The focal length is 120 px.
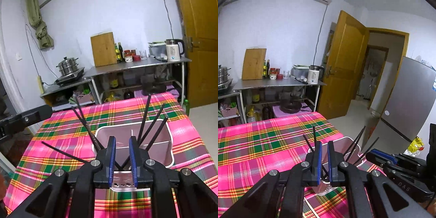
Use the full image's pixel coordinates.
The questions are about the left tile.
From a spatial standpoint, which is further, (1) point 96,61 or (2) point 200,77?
(1) point 96,61

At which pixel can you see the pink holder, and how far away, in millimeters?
(166,135), 209 millimeters

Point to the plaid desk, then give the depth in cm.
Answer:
(64,135), 49.8 cm

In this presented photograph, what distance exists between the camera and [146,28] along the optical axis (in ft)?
4.05

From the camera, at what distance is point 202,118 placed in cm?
116.3

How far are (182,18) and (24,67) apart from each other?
197.2cm

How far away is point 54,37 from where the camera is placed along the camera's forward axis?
139.0 cm

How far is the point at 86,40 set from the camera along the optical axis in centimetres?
141.7

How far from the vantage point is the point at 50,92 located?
1333 mm

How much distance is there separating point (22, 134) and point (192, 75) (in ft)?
9.99

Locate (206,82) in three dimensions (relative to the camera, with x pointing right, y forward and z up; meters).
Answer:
(1.285, 1.138, 0.364)

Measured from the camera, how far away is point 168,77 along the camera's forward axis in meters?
1.42

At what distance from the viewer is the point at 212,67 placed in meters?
1.01

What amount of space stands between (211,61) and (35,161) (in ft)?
6.22

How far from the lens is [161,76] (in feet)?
4.63

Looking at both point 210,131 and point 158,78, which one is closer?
point 210,131

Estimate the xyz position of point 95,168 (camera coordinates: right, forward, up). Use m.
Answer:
(-0.010, 0.074, -0.041)

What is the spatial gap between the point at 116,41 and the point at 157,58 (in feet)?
1.92

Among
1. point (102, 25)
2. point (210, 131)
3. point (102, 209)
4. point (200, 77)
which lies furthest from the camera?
point (102, 25)
